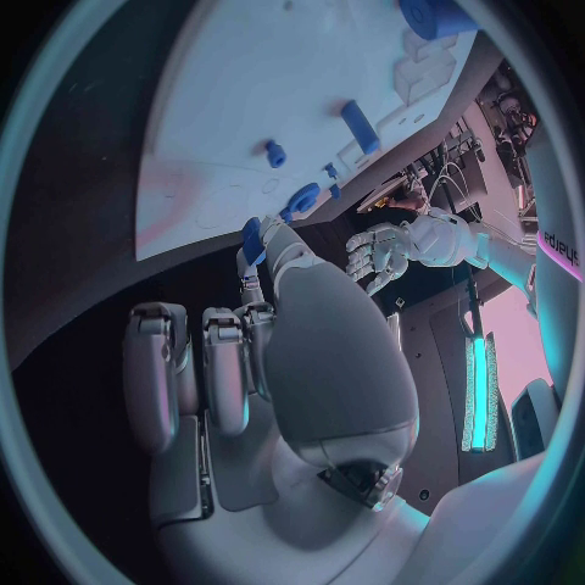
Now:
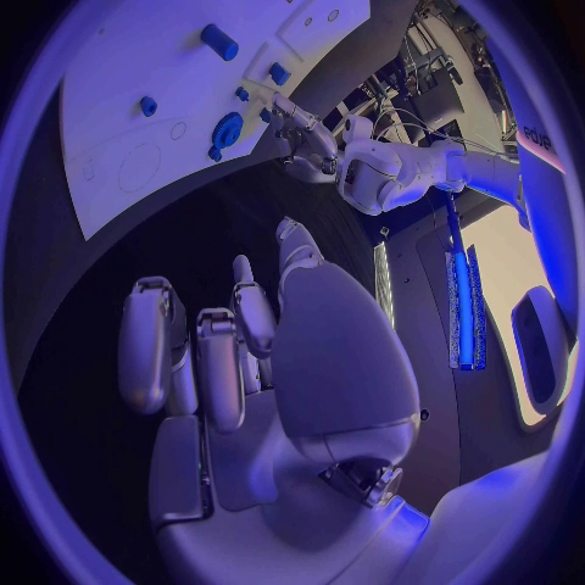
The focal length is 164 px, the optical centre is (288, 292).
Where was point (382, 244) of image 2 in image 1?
[395, 314]
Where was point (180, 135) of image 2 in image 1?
[269, 192]
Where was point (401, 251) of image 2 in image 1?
[414, 325]
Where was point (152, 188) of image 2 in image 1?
[222, 231]
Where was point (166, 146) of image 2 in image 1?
[253, 198]
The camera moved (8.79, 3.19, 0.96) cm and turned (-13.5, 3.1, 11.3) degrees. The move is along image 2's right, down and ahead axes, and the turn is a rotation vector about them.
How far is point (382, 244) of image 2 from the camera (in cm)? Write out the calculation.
In image 1: (395, 314)
Lens distortion: too large to triangulate
Estimated depth ≈ 254.9 cm
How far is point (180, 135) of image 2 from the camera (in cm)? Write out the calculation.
In image 1: (269, 192)
Lens distortion: too large to triangulate
Estimated depth ≈ 15.6 cm
